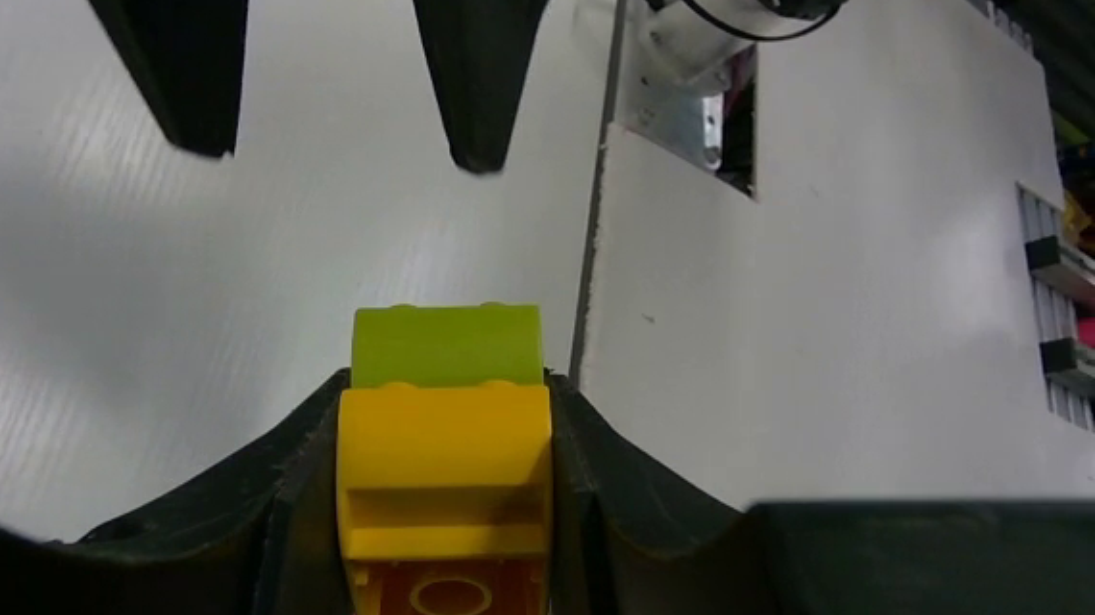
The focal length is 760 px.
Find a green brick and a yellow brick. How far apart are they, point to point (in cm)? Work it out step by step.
Green brick: pixel (446, 346), depth ≈ 12.3 cm
Yellow brick: pixel (442, 500), depth ≈ 10.9 cm
Gap across the image ≈ 2.1 cm
Depth gap = 12.3 - 10.9 = 1.4 cm
Total distance = √(gap across the image² + depth gap²) = √(2.1² + 1.4²) = 2.5 cm
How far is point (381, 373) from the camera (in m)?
0.122
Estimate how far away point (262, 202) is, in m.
0.342
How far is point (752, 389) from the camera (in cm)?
47.2
